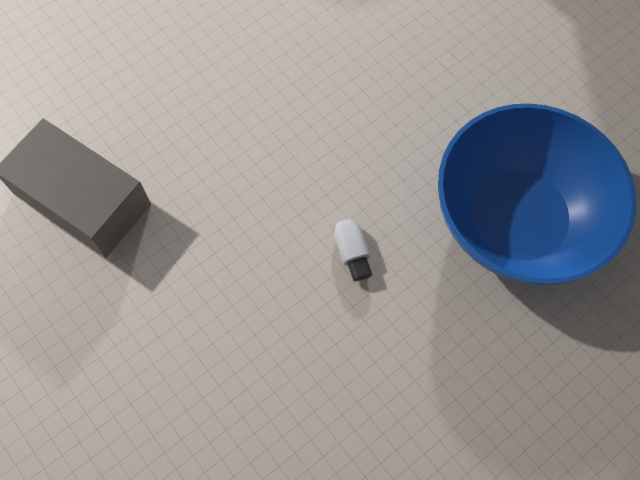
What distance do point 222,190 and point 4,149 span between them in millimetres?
149

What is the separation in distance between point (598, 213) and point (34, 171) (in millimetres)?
350

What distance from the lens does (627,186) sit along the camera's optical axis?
43.7cm

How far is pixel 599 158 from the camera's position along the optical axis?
1.492ft

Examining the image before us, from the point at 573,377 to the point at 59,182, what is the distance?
13.02 inches

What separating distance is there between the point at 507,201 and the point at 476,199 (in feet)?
0.07

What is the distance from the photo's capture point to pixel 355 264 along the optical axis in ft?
1.47

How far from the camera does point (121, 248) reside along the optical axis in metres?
0.46

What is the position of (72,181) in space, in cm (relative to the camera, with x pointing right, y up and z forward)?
(-15.0, 3.5, 43.8)

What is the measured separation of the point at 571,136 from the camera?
1.513 ft

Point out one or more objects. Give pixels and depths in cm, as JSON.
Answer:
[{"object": "bowl", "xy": [536, 194], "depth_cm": 47.4}, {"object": "plug", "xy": [353, 249], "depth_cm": 44.8}]

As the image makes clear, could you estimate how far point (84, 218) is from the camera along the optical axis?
430 millimetres

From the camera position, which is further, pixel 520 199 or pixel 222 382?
pixel 520 199

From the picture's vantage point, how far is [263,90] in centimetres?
50.4

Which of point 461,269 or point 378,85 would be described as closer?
point 461,269

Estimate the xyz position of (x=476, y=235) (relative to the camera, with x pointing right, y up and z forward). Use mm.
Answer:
(99, 3, 460)

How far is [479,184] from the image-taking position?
0.47 metres

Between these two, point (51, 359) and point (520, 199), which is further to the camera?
point (520, 199)
